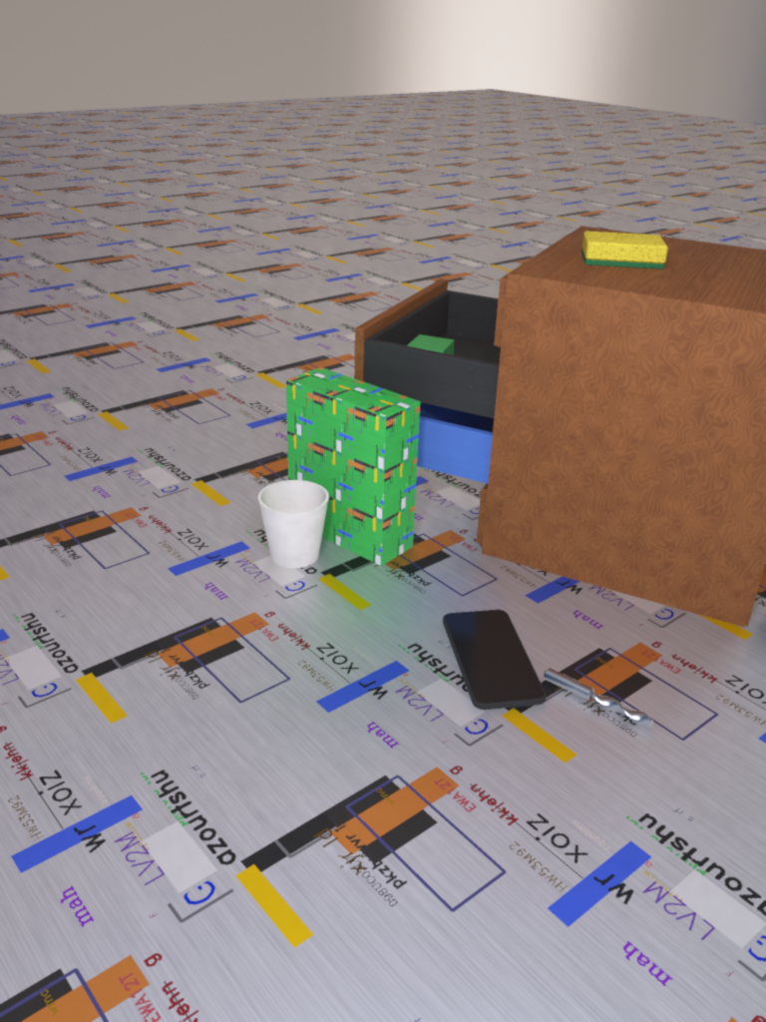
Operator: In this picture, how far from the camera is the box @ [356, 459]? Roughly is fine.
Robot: About 110 cm.
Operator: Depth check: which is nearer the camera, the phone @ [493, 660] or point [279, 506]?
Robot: The phone @ [493, 660].
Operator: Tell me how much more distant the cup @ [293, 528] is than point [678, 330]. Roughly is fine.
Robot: About 15 cm.
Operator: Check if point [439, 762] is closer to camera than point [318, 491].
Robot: Yes.
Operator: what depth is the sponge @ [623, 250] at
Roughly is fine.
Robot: About 103 cm.
